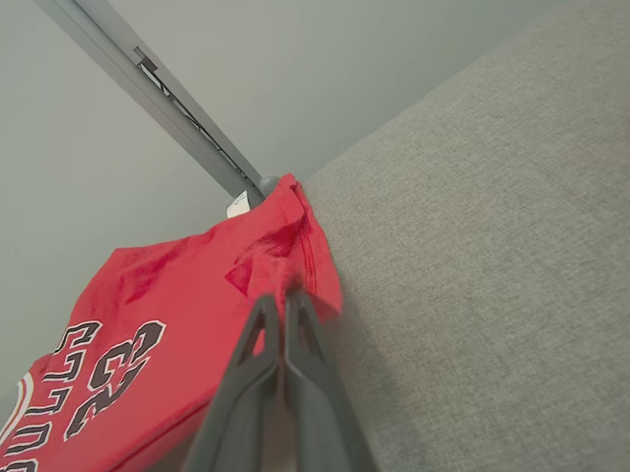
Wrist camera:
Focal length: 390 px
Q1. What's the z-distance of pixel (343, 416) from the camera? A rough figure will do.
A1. 65 mm

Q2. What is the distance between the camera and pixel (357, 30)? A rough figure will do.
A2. 548 mm

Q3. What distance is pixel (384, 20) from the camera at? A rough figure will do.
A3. 548 mm

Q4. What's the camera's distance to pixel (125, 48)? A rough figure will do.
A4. 508 mm

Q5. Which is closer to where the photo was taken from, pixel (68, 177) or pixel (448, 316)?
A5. pixel (448, 316)

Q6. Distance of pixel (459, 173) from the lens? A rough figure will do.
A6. 232 mm

